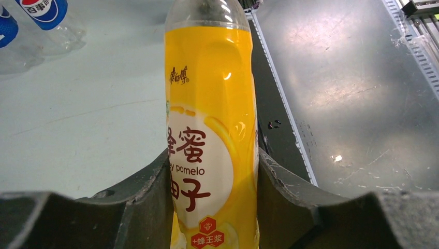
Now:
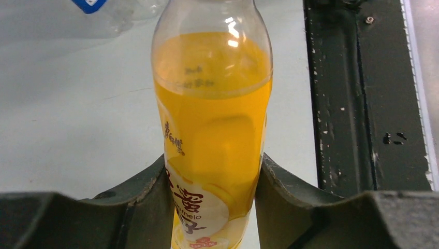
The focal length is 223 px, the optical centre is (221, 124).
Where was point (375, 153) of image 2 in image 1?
[265, 136]
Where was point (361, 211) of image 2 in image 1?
on the gripper
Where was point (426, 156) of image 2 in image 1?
[293, 133]
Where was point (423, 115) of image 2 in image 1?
[286, 107]
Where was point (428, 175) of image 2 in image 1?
[296, 144]
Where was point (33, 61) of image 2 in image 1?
out of view
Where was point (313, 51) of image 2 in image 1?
hidden
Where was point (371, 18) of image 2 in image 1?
hidden
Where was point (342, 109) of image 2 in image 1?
hidden
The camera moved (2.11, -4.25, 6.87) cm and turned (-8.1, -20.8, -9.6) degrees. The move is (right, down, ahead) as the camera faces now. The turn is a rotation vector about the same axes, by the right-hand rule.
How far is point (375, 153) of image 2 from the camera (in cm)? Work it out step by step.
Match in image 1: (265, 136)
Lens distortion: small
With the camera's turn undone = (265, 136) rotated by (8.1, 20.8, 9.6) degrees = (359, 119)
Parallax in y = 119 - 153 = -34 px
Pixels from centre = 119 - 124 = -5 px
Depth = (focal length * move down - pixels from centre * move ahead) / parallax = (223 * (-4.25) - (-5) * 6.87) / (-34) = (-947.75 - (-34.35)) / (-34) = -913.4 / (-34) = 26.9 cm
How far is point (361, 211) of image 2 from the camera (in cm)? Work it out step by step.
Match in image 1: it moves with the camera, so can't triangulate
Estimated depth ≈ 3.6 cm
